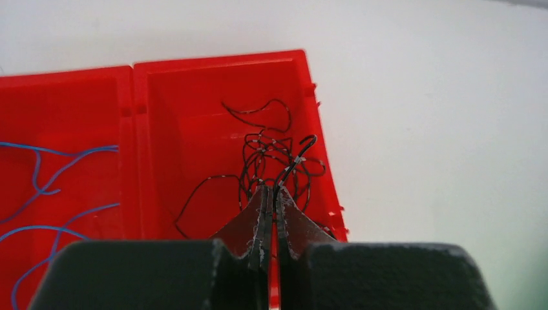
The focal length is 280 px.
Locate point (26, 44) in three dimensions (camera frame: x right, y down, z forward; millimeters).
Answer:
(-245, -111, 270)

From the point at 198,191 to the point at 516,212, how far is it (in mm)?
309

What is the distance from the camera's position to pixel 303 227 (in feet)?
0.29

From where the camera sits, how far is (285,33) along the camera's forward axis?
304 mm

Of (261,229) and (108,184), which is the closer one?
(261,229)

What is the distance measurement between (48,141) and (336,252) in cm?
29.5

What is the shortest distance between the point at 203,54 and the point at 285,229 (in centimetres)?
25.1

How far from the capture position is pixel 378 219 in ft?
0.85

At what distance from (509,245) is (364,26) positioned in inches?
10.63

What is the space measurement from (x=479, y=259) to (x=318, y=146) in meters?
0.20

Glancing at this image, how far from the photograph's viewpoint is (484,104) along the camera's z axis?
306 millimetres

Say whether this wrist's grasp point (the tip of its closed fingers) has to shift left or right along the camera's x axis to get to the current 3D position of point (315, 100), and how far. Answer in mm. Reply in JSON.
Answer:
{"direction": "right", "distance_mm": 27}

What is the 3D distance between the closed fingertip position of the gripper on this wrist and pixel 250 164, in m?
0.10

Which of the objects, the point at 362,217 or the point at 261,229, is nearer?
the point at 261,229

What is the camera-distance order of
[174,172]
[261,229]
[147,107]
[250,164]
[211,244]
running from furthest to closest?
[250,164] > [174,172] > [147,107] > [261,229] > [211,244]

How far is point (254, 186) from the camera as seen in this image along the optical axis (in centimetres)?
25.0

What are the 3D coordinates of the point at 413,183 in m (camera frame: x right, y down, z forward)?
(0.133, 0.025, 0.272)

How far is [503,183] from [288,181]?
232 mm

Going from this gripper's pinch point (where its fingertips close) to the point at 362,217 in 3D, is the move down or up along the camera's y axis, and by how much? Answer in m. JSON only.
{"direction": "down", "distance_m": 0.037}

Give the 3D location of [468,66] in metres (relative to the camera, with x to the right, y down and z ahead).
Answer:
(0.219, -0.106, 0.318)

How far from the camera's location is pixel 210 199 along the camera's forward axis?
243 mm

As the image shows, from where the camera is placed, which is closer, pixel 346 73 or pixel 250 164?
pixel 250 164

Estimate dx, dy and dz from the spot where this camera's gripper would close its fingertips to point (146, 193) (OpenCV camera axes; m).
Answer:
(-0.080, 0.003, 0.025)

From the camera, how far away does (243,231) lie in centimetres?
8.4

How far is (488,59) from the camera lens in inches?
12.75

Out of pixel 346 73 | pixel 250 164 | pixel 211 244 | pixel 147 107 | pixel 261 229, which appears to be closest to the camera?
pixel 211 244

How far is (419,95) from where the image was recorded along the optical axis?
300mm
